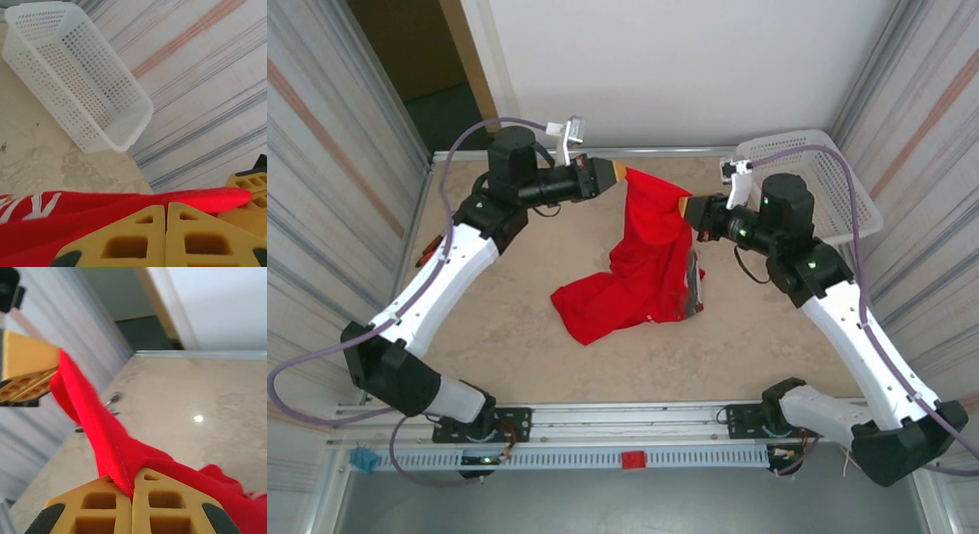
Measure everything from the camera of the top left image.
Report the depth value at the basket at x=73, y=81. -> 70.7 centimeters.
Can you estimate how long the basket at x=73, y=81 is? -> 35.3 centimeters.
